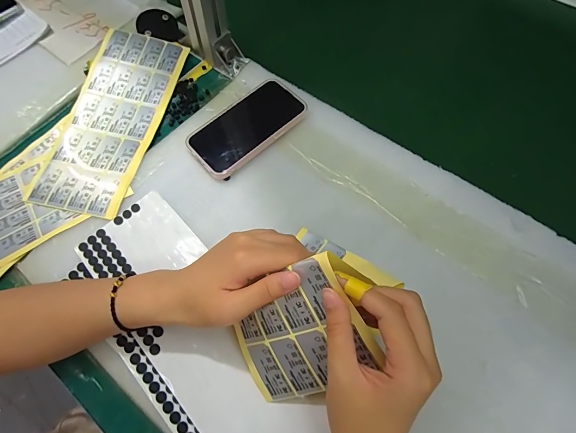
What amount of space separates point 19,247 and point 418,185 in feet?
1.503

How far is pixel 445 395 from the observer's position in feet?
1.021

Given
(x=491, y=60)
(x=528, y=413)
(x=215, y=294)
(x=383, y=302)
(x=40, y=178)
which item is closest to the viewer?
(x=383, y=302)

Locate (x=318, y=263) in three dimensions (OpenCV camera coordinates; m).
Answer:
(0.021, 0.034, 0.239)

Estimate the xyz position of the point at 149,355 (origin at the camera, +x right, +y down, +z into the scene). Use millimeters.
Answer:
(-134, 133, 307)

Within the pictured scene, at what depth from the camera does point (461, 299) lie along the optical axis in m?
0.345

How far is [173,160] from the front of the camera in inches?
15.52

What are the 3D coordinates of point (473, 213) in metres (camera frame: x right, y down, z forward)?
(0.200, -0.003, 0.375)

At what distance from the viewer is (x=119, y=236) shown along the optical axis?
0.354 metres

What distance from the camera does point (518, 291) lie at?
346mm

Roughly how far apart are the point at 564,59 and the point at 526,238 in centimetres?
71.8

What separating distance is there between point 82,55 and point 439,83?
0.854 metres

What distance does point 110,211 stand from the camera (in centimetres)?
36.7

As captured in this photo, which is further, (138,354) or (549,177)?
(549,177)

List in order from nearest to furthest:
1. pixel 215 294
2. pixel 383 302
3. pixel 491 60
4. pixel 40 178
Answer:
pixel 383 302 < pixel 215 294 < pixel 40 178 < pixel 491 60

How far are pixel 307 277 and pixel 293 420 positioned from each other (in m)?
0.143

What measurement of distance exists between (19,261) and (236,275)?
0.911 ft

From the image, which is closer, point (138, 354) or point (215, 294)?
point (215, 294)

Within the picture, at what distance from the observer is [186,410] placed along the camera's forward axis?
0.953ft

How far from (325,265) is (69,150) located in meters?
0.368

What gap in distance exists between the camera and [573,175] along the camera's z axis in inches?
35.20

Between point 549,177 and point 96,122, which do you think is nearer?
point 96,122

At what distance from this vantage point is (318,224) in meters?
0.369
